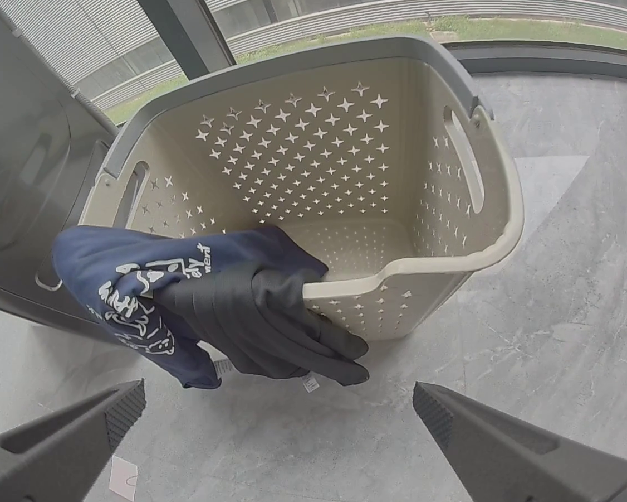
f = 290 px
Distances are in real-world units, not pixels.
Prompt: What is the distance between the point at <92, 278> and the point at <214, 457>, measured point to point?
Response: Approximately 42.7 centimeters.

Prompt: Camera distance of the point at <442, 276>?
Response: Maybe 16.5 centimeters.

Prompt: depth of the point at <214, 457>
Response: Looks like 43.6 centimeters.

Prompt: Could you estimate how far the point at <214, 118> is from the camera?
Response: I'd estimate 34.5 centimeters.

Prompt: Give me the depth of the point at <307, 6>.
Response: The point at <307, 6> sits about 60.6 centimeters away.

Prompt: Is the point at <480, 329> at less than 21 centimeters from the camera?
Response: No.

